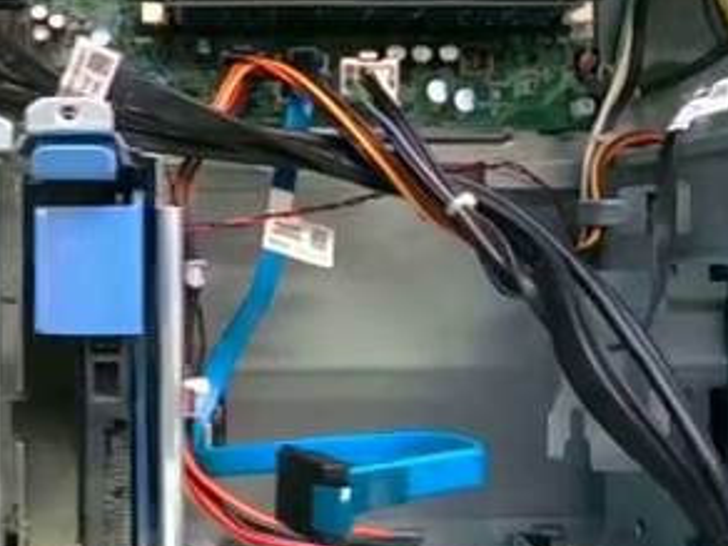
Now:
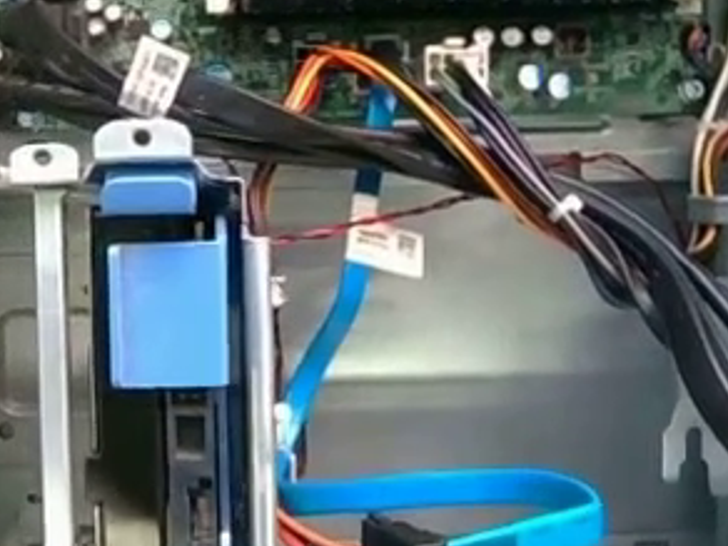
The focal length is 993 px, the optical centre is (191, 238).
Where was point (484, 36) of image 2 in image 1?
[396, 52]
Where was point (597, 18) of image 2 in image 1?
[498, 39]
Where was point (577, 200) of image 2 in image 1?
[471, 197]
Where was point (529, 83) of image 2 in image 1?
[437, 97]
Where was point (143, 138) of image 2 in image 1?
[70, 113]
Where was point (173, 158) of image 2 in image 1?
[96, 131]
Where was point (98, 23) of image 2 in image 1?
[42, 30]
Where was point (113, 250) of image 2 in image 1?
[40, 212]
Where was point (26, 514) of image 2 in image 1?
out of view
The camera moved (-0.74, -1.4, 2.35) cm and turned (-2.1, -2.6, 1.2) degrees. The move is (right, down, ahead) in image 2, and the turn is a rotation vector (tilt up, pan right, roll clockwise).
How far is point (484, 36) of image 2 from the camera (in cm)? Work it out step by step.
Same point in image 1: (396, 52)
Lens distortion: small
Corrected for the turn = (396, 52) rotated by (2.1, 2.6, -1.2) degrees = (441, 7)
Shift in x = 441 - 484 = -43 px
Pixels from centre = 441 - 191 = 250 px
Depth = (focal length * move right - pixels from centre * move ahead) / shift = (993 * (-0.74) - 250 * 2.35) / (-43) = (-734.82 - 587.5) / (-43) = -1322.32 / (-43) = 30.8 cm
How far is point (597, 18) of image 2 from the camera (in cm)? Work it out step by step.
Same point in image 1: (498, 39)
Lens distortion: small
Corrected for the turn = (498, 39) rotated by (2.1, 2.6, -1.2) degrees = (546, -10)
Shift in x = 546 - 597 = -51 px
Pixels from centre = 546 - 191 = 355 px
Depth = (focal length * move right - pixels from centre * move ahead) / shift = (993 * (-0.74) - 355 * 2.35) / (-51) = (-734.82 - 834.25) / (-51) = -1569.07 / (-51) = 30.8 cm
